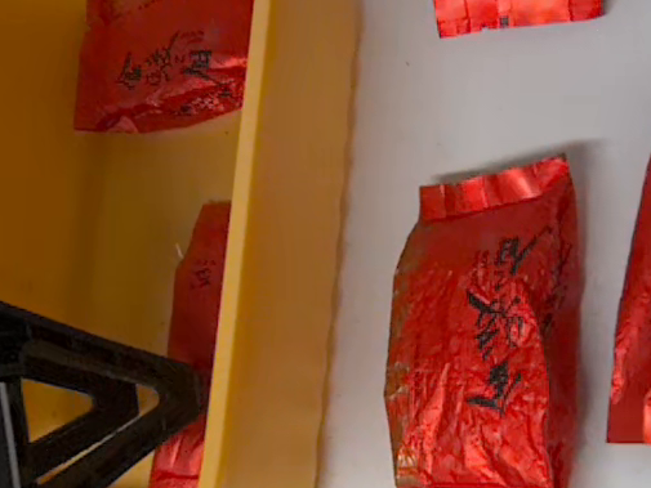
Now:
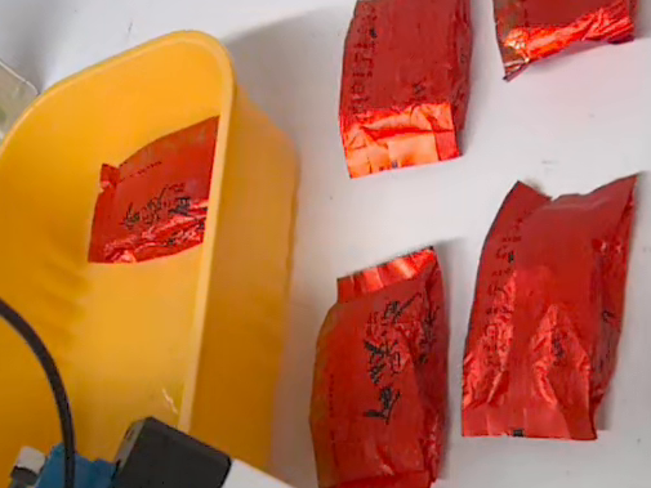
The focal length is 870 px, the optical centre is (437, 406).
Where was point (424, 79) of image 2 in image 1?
out of view
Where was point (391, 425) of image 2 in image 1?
[505, 419]
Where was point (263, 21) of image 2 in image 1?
out of view
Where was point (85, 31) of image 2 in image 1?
out of view
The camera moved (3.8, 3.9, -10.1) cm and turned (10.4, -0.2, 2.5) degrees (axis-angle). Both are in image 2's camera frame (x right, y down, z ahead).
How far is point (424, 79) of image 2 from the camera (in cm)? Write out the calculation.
Match in image 1: out of view, so can't triangulate
Estimated depth ≈ 38.3 cm
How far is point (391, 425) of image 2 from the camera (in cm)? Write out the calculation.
Match in image 1: (505, 419)
Lens distortion: small
Without the rotation = (505, 419) rotated by (-10.4, 0.2, -2.5) degrees = (513, 576)
Parallax in y = 576 − 425 = 151 px
Pixels from centre = 576 − 406 = 170 px
Depth = (focal length × move down − pixels from centre × move ahead) ÷ parallax = (870 × 3.9 − 170 × (-10.1)) ÷ 151 = (3393 − (-1717)) ÷ 151 = 5110 ÷ 151 = 33.8 cm
